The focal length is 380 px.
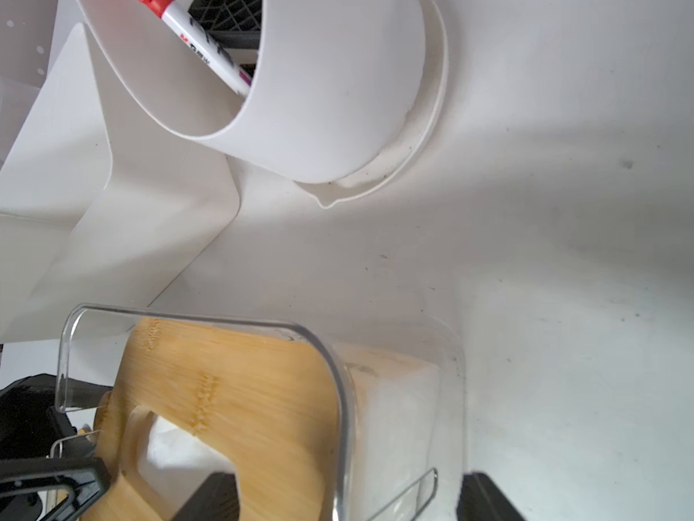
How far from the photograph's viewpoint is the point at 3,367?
539 mm

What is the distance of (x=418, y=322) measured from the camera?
204 millimetres

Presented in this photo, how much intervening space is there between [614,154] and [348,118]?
0.371 feet

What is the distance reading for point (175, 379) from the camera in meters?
0.154

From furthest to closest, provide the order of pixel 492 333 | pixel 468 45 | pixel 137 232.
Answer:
1. pixel 137 232
2. pixel 468 45
3. pixel 492 333

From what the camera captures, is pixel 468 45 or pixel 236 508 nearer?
pixel 236 508

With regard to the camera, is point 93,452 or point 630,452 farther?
point 93,452

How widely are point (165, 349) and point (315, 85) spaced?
0.116 m

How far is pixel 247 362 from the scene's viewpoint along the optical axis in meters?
0.131

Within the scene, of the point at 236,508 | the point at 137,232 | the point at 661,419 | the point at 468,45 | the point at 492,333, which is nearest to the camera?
the point at 236,508

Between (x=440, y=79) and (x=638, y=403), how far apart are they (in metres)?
0.158

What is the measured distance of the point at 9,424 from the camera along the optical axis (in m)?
0.201

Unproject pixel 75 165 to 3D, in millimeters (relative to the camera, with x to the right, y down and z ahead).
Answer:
(-240, -78, 339)

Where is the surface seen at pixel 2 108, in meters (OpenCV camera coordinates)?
(-0.327, -0.134, 0.366)

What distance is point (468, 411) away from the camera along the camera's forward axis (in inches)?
7.31

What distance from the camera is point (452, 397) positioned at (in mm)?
190

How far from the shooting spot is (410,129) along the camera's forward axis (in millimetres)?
195

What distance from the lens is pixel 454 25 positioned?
21.0 cm

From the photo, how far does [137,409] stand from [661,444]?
215mm

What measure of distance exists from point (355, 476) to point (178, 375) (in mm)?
87

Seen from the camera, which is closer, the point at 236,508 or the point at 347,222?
the point at 236,508

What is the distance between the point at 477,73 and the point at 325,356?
0.163 meters

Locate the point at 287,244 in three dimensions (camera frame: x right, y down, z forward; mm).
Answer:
(-40, -10, 260)
